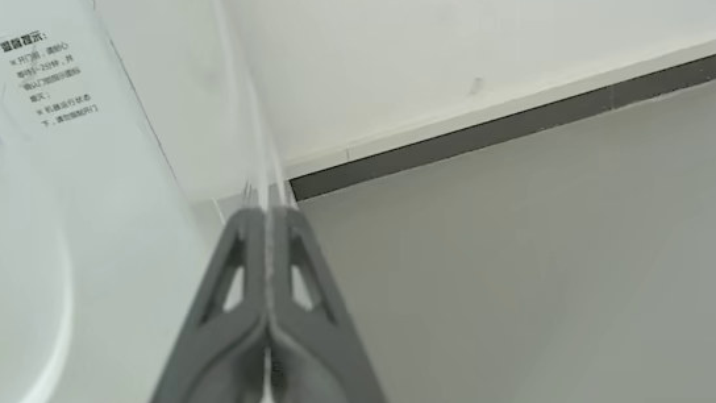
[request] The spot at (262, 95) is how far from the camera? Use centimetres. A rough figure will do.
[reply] It's about 100cm away.
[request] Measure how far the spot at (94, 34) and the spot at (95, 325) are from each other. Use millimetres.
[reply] About 183mm.
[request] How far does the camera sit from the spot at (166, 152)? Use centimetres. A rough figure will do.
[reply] Maybe 33cm.
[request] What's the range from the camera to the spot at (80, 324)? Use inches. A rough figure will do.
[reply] It's 15in away.
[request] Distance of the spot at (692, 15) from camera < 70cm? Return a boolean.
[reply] false
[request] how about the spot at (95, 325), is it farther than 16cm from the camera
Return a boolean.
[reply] true
